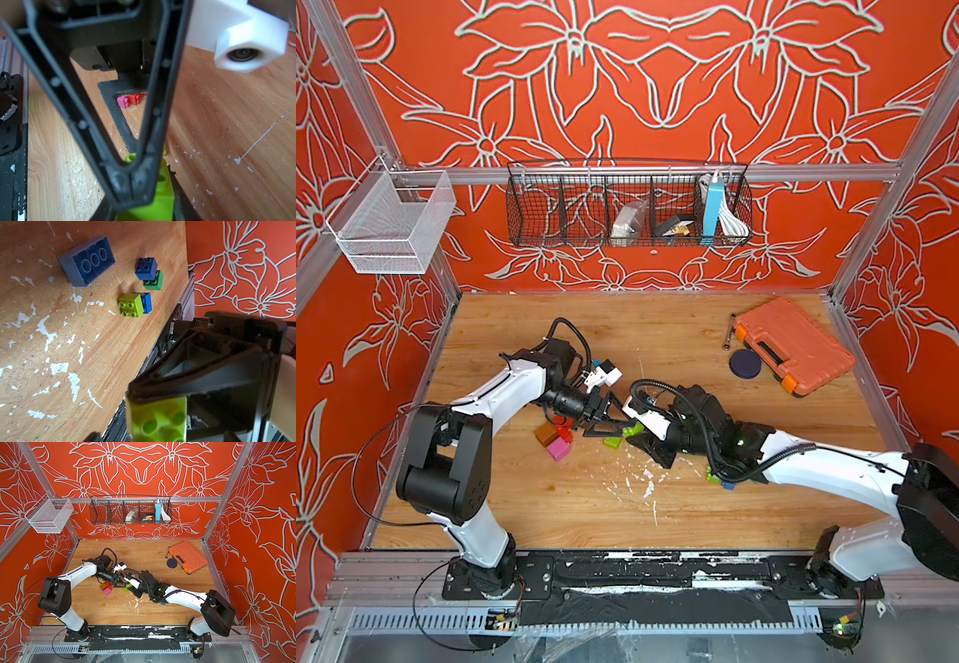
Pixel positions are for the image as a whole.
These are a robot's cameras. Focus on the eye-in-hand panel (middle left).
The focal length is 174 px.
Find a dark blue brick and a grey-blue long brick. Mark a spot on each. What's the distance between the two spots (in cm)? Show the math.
Dark blue brick: at (146, 269), depth ~ 30.9 cm
Grey-blue long brick: at (86, 260), depth ~ 18.9 cm
Gap in the image plane ~ 6.8 cm
Depth gap = 30.9 - 18.9 = 12.0 cm
Distance = sqrt(gap in the image plane**2 + depth gap**2) = sqrt(6.8**2 + 12.0**2) = 13.8 cm
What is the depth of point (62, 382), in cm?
20.3
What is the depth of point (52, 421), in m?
0.20
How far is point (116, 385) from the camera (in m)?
0.30
